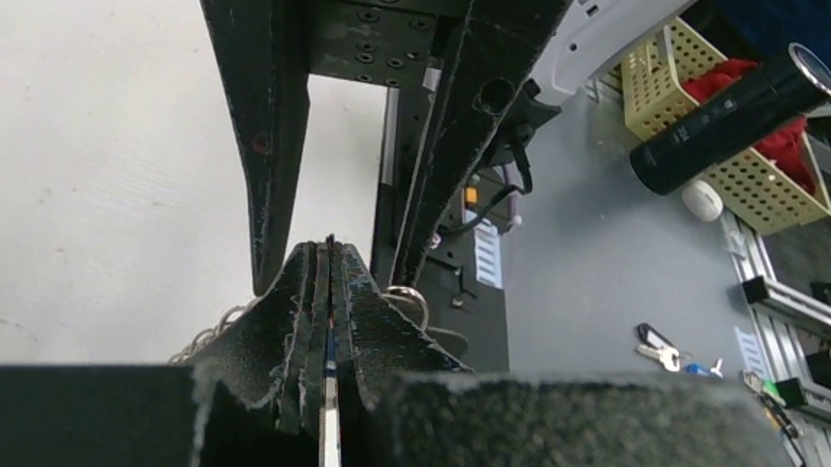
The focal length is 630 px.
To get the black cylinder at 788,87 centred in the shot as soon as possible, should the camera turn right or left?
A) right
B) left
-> A
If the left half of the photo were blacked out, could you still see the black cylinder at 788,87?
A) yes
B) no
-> A
